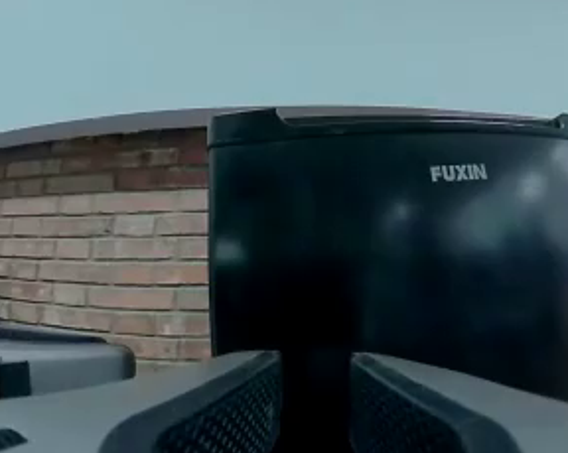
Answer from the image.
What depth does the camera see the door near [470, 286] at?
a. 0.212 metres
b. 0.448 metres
a.
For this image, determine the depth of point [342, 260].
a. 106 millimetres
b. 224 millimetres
b.
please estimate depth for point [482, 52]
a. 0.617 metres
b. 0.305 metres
a.
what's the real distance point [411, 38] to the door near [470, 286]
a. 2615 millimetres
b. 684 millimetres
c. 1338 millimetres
b.
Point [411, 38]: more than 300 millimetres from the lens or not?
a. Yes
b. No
a.
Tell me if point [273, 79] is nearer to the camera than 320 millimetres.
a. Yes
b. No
b.
